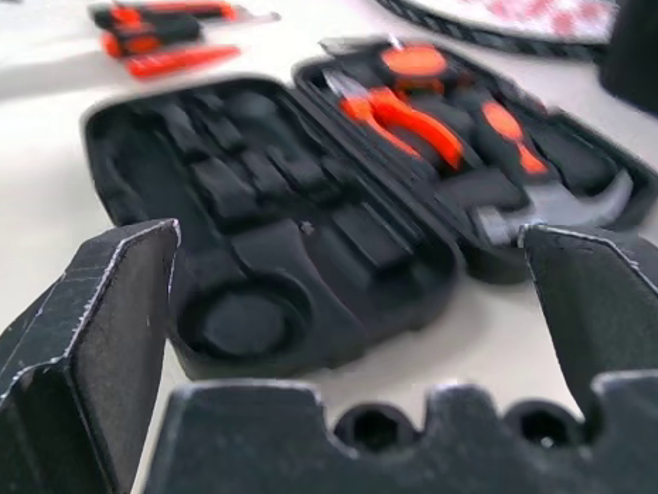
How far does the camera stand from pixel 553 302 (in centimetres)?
9.3

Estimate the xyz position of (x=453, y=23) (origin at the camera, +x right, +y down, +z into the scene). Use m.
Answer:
(0.120, -0.216, 0.532)

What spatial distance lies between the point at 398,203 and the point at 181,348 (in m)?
0.140

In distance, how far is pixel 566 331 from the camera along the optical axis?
0.295ft

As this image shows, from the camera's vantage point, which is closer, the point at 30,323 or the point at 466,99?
the point at 30,323

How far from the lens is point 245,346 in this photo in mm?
236

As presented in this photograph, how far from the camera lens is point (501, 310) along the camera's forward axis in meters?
0.280

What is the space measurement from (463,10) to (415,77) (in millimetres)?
247

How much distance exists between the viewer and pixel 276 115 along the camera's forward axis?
0.380m

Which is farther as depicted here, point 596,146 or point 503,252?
point 596,146

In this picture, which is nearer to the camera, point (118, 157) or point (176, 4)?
point (118, 157)

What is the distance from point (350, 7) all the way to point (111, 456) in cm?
61.2

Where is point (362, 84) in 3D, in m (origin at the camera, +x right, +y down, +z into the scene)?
(0.025, -0.120, 0.409)

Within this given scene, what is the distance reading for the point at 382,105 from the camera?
37.5cm

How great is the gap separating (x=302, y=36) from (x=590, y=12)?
12.66 inches

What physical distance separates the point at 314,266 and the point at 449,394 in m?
0.212

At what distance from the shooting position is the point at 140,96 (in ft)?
1.208

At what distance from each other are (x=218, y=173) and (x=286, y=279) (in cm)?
9.1

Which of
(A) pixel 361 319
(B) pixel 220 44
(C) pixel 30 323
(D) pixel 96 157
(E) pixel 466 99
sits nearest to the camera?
(C) pixel 30 323

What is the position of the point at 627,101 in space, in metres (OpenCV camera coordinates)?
(0.243, -0.119, 0.454)

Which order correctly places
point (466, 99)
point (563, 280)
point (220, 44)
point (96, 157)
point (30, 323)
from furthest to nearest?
1. point (220, 44)
2. point (466, 99)
3. point (96, 157)
4. point (563, 280)
5. point (30, 323)

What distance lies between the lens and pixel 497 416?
0.159ft

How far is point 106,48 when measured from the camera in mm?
475
